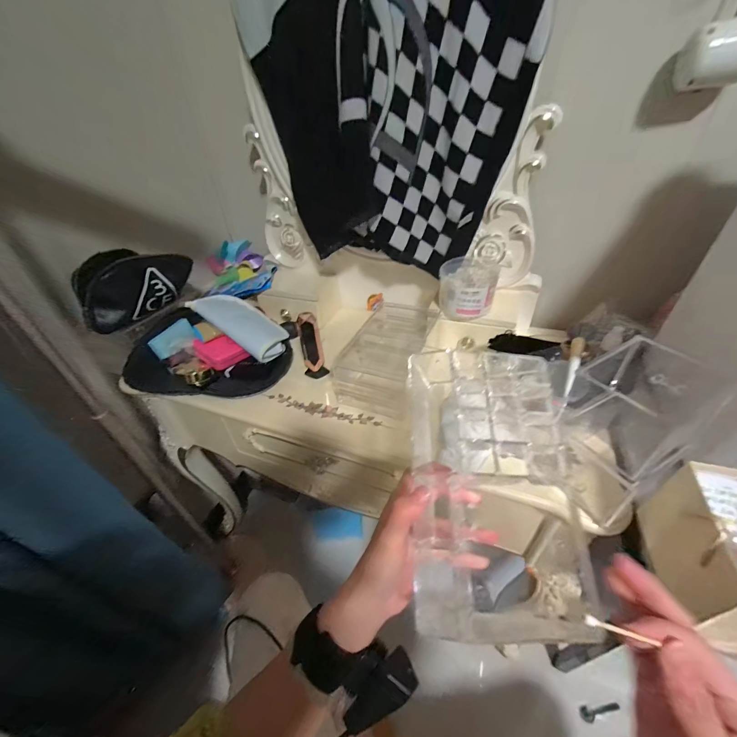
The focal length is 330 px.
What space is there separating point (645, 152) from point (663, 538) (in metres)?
0.62

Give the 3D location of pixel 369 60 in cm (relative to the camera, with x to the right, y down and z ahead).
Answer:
(0.1, -47.5, 50.3)

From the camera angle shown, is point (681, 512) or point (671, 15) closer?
point (681, 512)

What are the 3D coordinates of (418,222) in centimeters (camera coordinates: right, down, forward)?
(10.1, -29.3, 65.4)

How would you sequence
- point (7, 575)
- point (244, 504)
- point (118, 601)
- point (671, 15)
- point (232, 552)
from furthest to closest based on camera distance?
point (244, 504)
point (232, 552)
point (118, 601)
point (7, 575)
point (671, 15)

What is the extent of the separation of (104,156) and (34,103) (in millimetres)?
195

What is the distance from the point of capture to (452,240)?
2.143 ft

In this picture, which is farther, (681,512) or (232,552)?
(232,552)

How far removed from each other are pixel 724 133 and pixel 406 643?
1228mm

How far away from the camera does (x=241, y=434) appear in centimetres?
70.1

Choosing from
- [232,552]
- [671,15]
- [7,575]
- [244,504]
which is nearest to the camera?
[671,15]

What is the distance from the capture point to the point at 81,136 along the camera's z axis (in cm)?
47.0

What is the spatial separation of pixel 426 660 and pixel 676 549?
30.54 inches

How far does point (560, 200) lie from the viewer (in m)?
0.65

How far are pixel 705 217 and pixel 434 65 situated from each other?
53.1 cm

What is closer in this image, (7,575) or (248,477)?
(7,575)

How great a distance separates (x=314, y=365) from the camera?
672 millimetres

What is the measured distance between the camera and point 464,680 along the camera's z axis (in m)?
0.82

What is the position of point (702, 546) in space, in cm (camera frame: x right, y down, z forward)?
(32.0, 17.0, 31.2)

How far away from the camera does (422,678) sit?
83.2 centimetres

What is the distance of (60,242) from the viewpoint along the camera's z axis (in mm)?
507

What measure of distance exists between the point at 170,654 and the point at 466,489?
1.03 m

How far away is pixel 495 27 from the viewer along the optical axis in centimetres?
46.4
